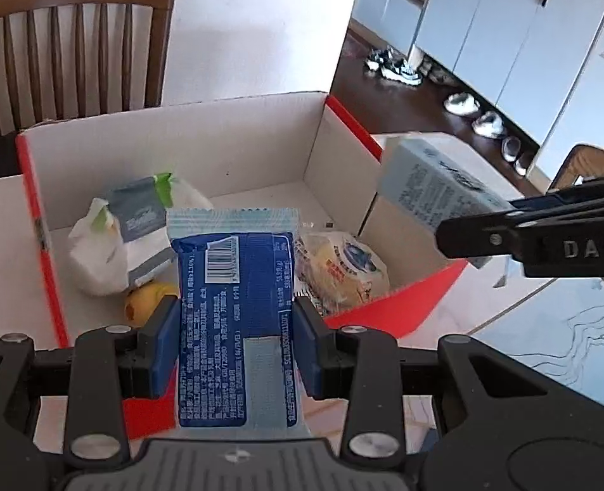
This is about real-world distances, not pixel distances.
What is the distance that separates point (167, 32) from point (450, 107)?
6.249 ft

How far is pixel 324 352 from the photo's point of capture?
105 mm

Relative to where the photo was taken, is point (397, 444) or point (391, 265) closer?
point (397, 444)

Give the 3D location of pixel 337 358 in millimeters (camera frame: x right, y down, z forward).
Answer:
(8, 25, 103)

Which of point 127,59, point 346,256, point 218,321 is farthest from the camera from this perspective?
point 127,59

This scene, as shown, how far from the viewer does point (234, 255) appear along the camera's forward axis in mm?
162

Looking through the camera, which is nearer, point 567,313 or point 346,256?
point 346,256

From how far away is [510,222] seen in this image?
177 mm

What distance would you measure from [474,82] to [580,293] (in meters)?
2.137

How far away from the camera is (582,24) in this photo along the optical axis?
168.9 centimetres

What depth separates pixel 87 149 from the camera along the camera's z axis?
1.119 ft

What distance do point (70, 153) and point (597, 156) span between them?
2.874 ft

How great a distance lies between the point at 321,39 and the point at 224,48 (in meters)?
0.305

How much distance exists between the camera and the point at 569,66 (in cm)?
182.4

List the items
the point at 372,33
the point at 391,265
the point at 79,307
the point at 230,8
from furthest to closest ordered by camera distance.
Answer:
1. the point at 372,33
2. the point at 230,8
3. the point at 391,265
4. the point at 79,307

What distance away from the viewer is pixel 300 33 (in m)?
1.225

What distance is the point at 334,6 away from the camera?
1.206m

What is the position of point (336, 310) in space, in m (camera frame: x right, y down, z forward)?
(0.028, 0.052, 0.379)

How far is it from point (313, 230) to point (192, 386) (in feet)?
0.930

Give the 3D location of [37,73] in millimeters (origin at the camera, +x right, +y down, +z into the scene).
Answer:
(-580, -374, 881)

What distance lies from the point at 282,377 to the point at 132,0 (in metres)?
0.966

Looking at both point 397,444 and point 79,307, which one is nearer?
point 397,444

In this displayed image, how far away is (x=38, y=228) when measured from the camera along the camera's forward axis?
256 millimetres
